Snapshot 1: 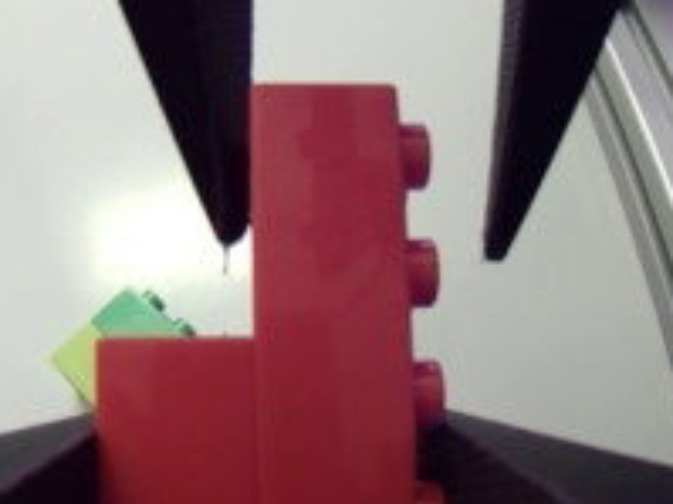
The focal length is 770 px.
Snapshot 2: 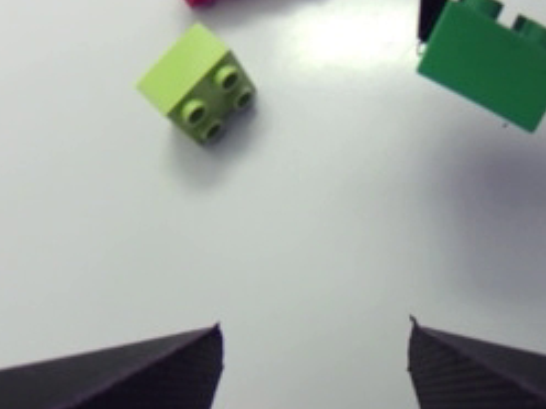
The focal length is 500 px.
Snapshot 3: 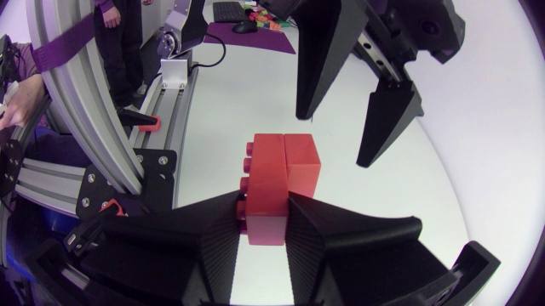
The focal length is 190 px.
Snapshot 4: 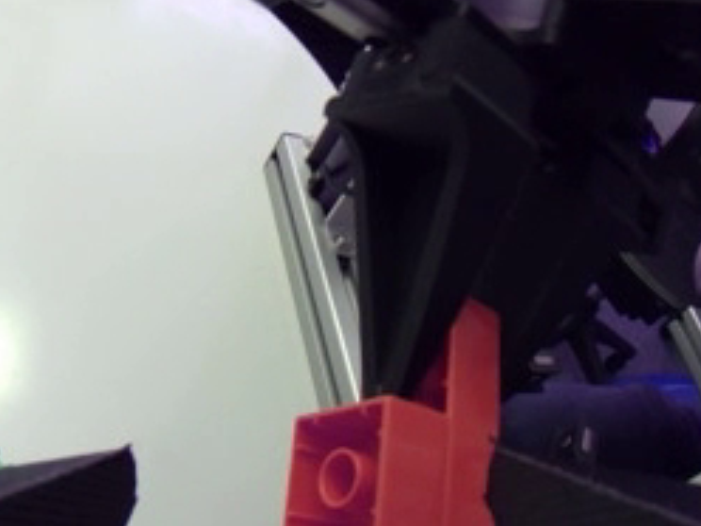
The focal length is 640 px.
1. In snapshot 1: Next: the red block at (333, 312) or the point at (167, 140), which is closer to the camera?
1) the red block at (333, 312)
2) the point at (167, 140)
1)
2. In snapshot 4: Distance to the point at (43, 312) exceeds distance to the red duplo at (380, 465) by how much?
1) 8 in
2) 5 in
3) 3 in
1)
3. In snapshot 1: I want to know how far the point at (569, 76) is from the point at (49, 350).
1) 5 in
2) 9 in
2)
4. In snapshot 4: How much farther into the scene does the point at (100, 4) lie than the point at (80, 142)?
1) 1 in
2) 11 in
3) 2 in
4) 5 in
4)
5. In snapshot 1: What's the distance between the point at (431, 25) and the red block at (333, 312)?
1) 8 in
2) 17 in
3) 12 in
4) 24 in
3)
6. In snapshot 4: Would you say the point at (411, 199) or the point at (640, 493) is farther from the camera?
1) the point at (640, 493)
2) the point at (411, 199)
2)
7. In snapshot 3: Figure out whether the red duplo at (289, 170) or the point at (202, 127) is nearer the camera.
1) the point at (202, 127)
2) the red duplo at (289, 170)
2)
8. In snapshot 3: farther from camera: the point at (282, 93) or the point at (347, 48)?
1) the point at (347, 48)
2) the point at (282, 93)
2)
